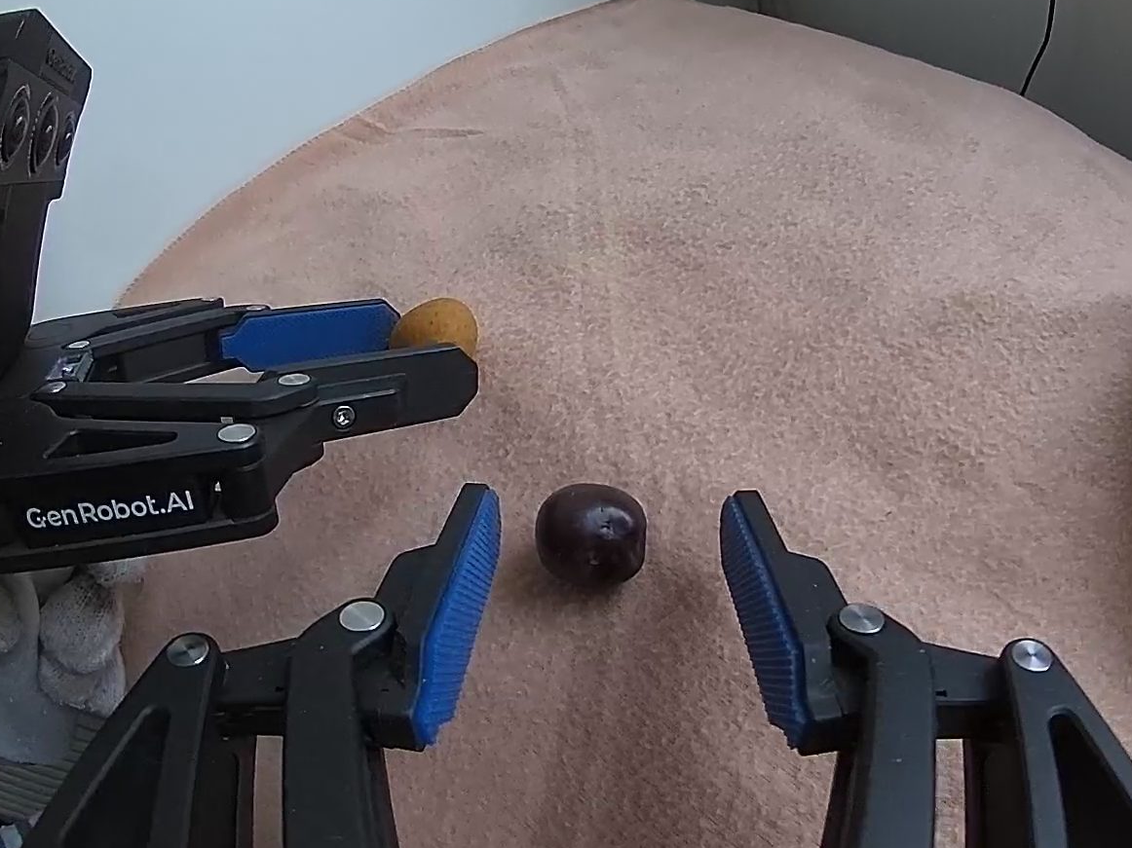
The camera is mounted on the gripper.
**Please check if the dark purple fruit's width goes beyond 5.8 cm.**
no

